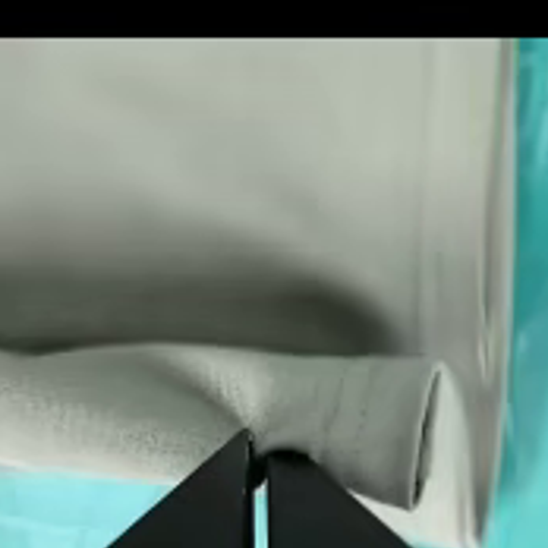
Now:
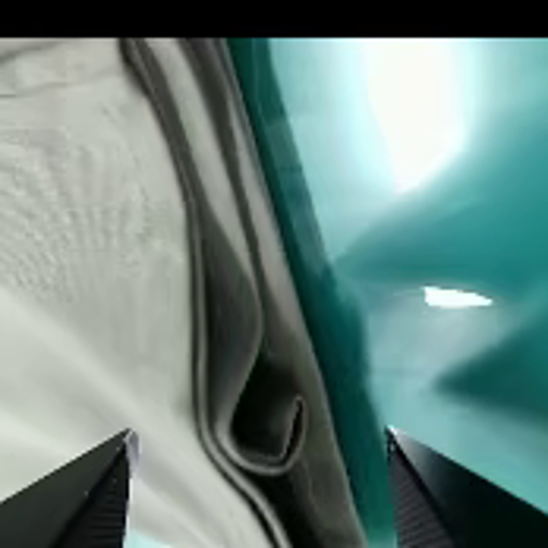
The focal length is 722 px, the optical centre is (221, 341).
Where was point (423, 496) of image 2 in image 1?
on the gripper
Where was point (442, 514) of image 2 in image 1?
on the gripper
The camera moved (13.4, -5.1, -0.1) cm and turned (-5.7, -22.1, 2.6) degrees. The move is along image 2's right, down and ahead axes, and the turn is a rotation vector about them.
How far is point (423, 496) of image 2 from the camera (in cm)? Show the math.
Match in image 1: it moves with the camera, so can't triangulate
Depth ≈ 14.6 cm
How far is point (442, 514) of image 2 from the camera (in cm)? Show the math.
Match in image 1: it moves with the camera, so can't triangulate
Depth ≈ 13.7 cm
